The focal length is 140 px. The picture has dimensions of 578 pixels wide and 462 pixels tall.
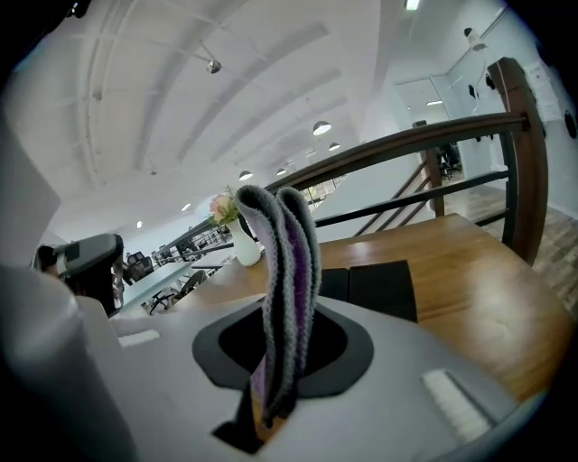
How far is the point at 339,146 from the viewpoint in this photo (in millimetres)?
5380

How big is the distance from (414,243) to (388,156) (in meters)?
0.325

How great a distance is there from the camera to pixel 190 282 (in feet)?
3.717

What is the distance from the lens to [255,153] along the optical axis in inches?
228.63

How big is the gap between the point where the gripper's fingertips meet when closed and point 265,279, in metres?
0.365

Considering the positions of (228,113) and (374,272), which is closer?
(374,272)

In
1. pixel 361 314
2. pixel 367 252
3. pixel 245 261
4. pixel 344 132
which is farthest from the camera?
pixel 344 132

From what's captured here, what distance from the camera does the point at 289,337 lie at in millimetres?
68

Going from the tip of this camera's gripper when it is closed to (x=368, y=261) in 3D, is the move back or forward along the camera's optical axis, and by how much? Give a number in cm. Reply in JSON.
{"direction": "forward", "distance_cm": 24.8}

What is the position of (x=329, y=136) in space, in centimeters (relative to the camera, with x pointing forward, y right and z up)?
(524.5, 182.7, 404.9)

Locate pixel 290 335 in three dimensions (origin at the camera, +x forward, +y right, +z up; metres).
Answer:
(0.068, 0.002, -0.062)

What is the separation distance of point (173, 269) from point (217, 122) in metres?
4.320

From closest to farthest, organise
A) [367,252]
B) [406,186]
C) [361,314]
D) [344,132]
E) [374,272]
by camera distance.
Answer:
[361,314] → [374,272] → [367,252] → [406,186] → [344,132]

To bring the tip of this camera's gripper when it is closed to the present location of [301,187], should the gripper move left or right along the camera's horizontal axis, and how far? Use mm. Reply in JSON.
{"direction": "right", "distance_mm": 66}

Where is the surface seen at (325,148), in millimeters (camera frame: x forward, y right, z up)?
(5710, 1756, 3718)

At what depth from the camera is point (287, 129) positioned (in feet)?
15.948

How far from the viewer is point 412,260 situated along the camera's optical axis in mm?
263

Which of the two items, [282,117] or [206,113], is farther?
[282,117]

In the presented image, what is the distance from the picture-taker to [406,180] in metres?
1.488

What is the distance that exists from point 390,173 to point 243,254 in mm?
2135

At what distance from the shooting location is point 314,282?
0.080 m

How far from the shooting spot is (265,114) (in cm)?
373.6

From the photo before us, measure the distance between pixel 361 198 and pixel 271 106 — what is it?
412.6cm

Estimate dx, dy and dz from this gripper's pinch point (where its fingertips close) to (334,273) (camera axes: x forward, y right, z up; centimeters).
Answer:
(9.6, 8.1, -1.8)

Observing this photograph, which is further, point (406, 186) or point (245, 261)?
point (406, 186)

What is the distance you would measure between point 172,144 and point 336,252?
17.581 feet

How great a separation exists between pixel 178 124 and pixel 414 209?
18.055 feet
